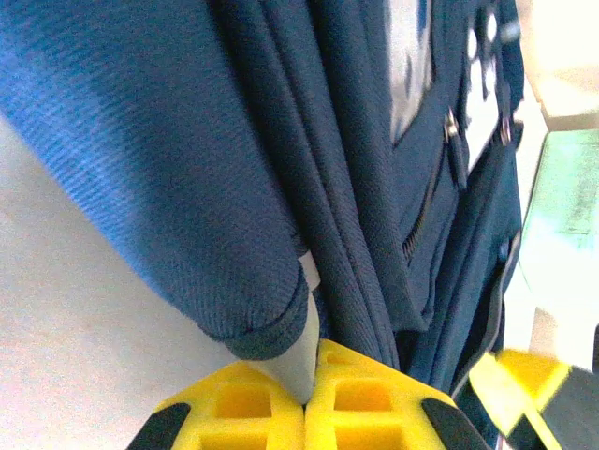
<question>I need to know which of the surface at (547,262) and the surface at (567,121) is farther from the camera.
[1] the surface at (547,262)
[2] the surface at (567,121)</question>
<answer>[2]</answer>
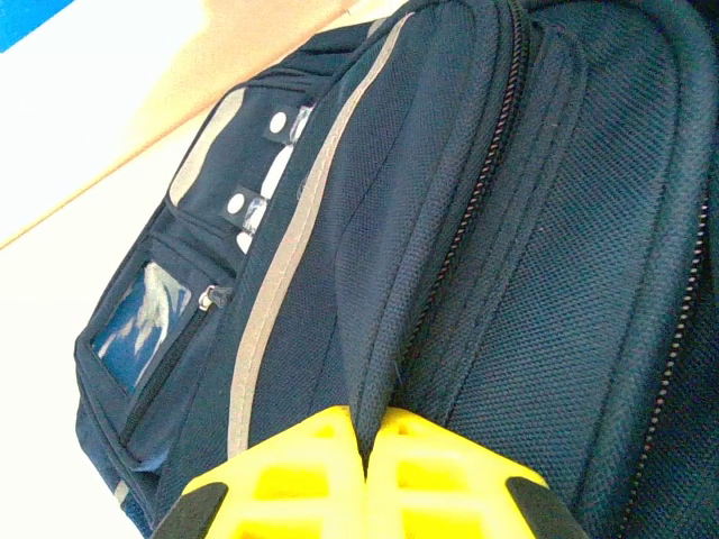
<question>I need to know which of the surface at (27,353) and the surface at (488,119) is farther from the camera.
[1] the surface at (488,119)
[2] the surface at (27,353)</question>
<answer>[2]</answer>
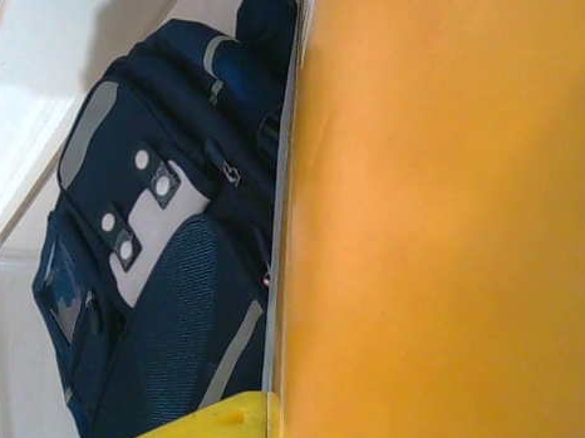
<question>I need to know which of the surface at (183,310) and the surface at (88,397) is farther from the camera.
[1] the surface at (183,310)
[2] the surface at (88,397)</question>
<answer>[2]</answer>
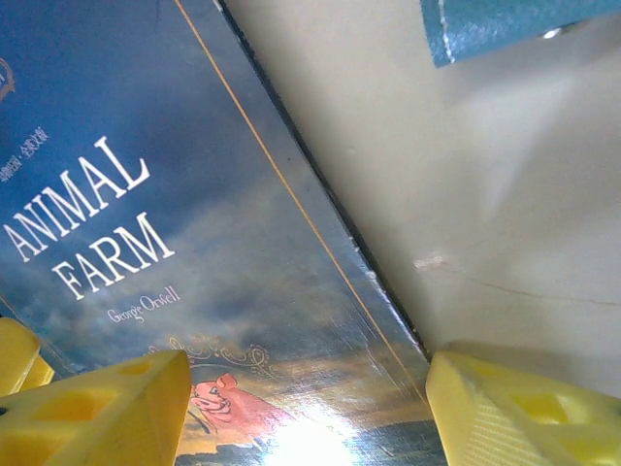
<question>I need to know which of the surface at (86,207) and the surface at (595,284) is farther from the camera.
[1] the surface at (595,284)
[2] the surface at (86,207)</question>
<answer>[2]</answer>
